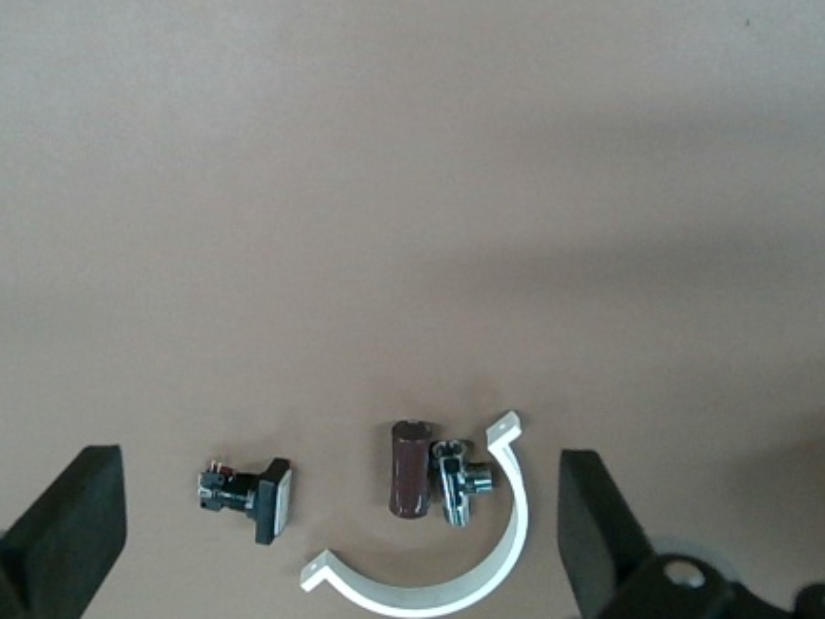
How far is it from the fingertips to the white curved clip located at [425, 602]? About 43.5 cm straight-line.
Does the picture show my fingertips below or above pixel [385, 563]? In the picture, the fingertips are above pixel [385, 563].
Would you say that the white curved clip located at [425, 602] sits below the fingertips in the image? Yes.
